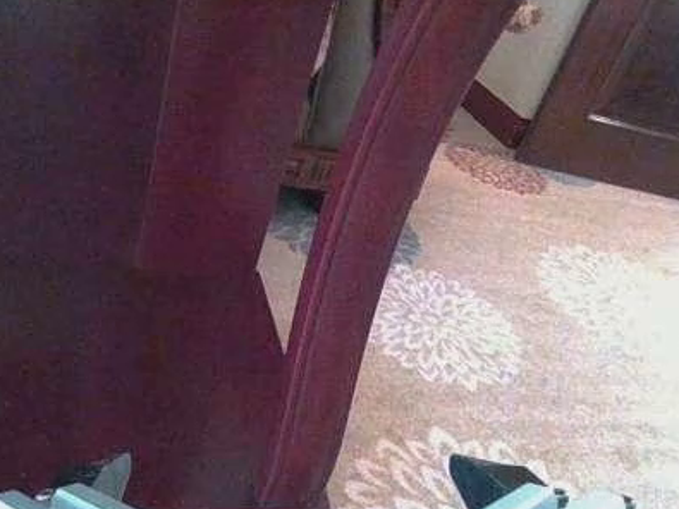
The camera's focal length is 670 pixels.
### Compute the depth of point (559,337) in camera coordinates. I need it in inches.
~49.8 in

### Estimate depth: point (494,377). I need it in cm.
~110.4 cm

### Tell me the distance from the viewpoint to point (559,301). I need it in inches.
~54.3 in

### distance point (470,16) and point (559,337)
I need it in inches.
~35.3 in

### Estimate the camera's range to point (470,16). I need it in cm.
~48.4 cm

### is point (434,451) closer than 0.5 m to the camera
nope

